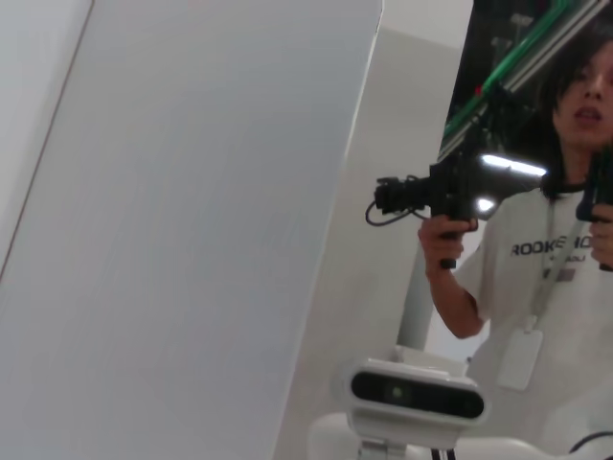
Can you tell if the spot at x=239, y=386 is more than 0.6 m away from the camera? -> Yes
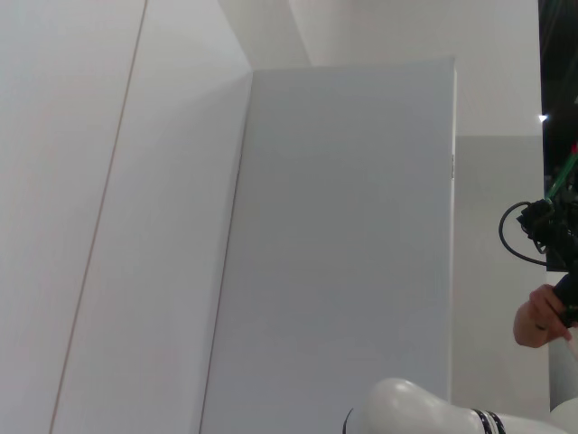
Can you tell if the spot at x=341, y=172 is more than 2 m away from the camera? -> No
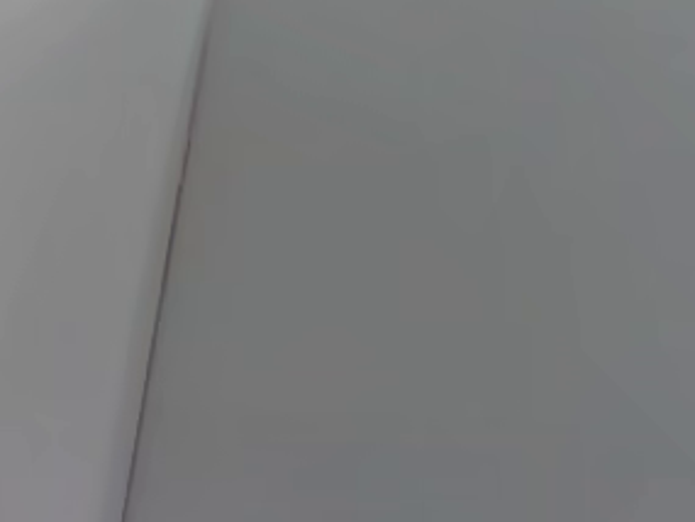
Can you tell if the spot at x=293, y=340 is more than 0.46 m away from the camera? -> Yes
